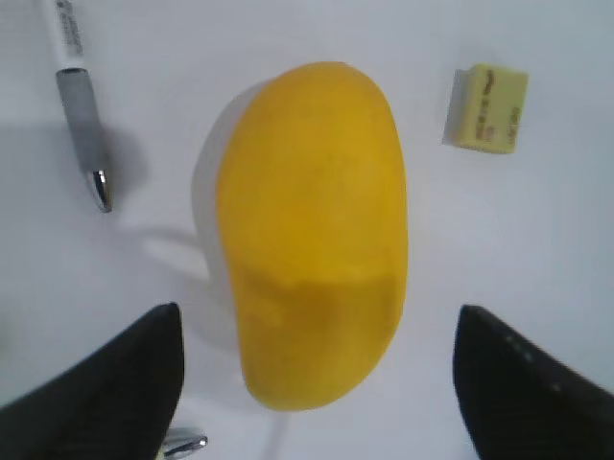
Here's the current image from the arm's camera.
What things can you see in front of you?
A mango, pens and a small yellow block

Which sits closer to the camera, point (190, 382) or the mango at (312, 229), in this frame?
the mango at (312, 229)

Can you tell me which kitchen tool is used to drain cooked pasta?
A colander

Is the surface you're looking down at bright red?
No, the surface is a pale whitish grey, not red.

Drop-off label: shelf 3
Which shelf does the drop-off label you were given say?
Shelf 3

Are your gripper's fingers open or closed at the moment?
My gripper is open, with its two dark fingers apart.

